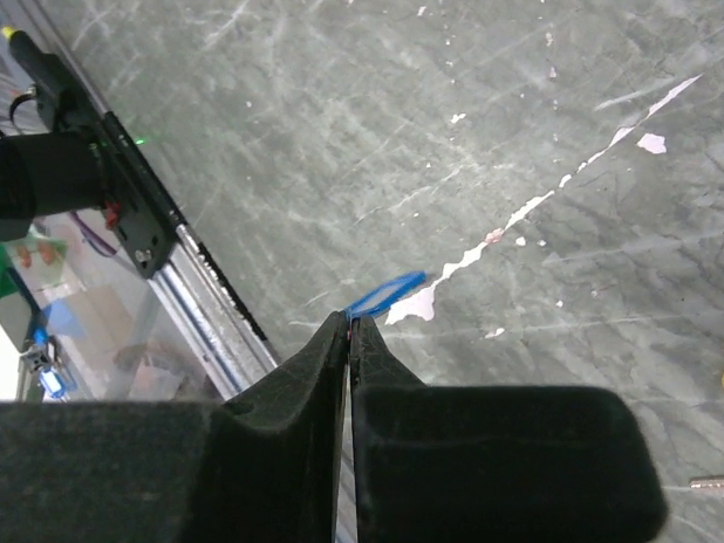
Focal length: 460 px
> depth from camera for the surface at (x=93, y=283)
20.1 inches.
> Guess how far the surface at (x=449, y=249) is from the lens.
8.6 inches.
> Which of these two is further from the camera: the surface at (x=598, y=376), the surface at (x=45, y=328)?
The surface at (x=45, y=328).
> Find the depth of the surface at (x=272, y=389).
3.4 inches.
> Compare the surface at (x=21, y=218) with the surface at (x=539, y=303): which one is closer to the camera?
The surface at (x=539, y=303).
> Could you work out the distance between the surface at (x=272, y=389) and the surface at (x=93, y=283)?
20.1 inches.
